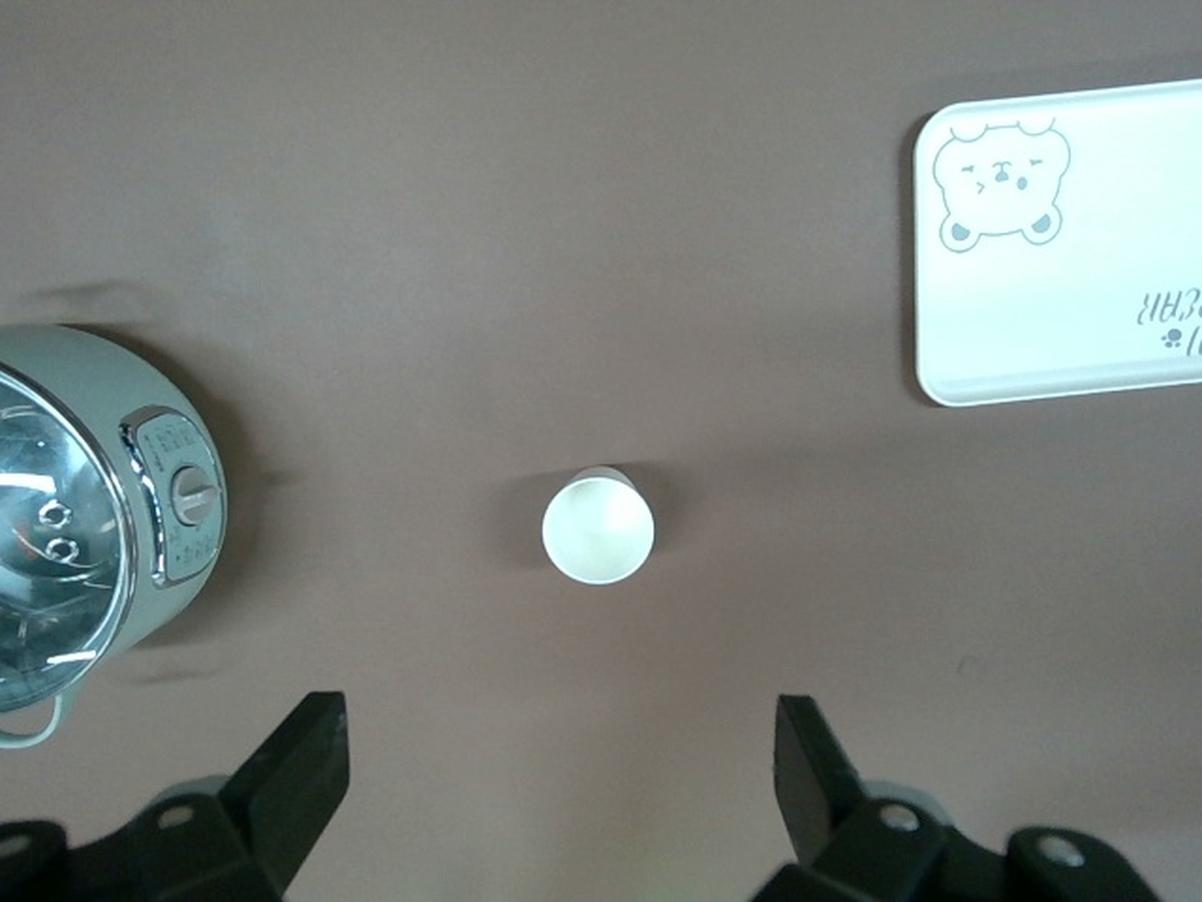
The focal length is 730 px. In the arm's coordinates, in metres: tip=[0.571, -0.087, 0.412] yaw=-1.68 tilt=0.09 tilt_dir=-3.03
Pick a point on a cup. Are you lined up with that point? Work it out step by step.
Cup: pixel (598, 525)
Where the gripper would land: (583, 445)
Gap right in the image ≈ 0.011 m
Gap up in the image ≈ -0.042 m
Image right, in the arm's axes = (cos(yaw), sin(yaw)) = (cos(-1.68), sin(-1.68)) = (-0.109, -0.994)
Image up, in the arm's axes = (-sin(yaw), cos(yaw)) = (0.994, -0.109)
Move = gap right · image right + gap up · image up = 0.011 · (-0.109, -0.994) + (-0.042) · (0.994, -0.109) = (-0.043, -0.006) m
Target = tip + move = (0.571, -0.087) + (-0.043, -0.006) = (0.528, -0.093) m
Length of the move = √((-0.043)² + (-0.006)²) = 0.043 m
Lined up (within 0.02 m)? 0.043 ≥ 0.02, so no
